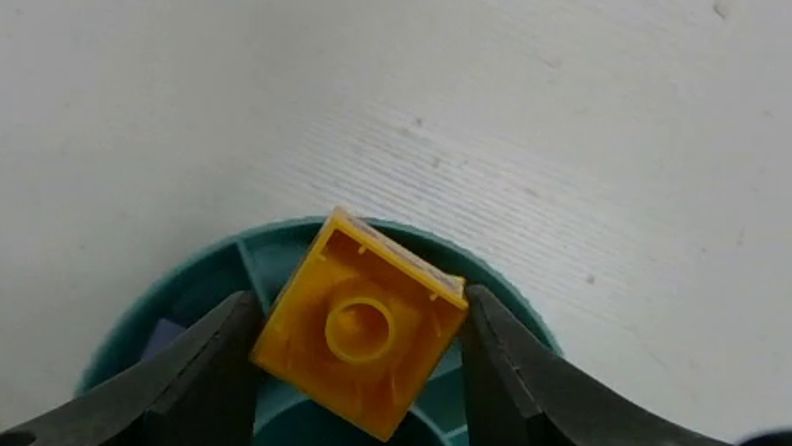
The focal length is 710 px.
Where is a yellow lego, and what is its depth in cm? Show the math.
Pixel: (366, 316)
Edges: (316, 398), (407, 250)
Size in pixels = sqrt((407 - 316)**2 + (398 - 250)**2) = 174 px
Actual size ~ 3.5 cm
Distance from the camera = focal length * actual size / size in pixels = 710 * 3.5 / 174 = 14.3 cm
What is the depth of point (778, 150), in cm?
32.7
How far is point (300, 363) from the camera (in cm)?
13.9
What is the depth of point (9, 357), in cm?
27.0
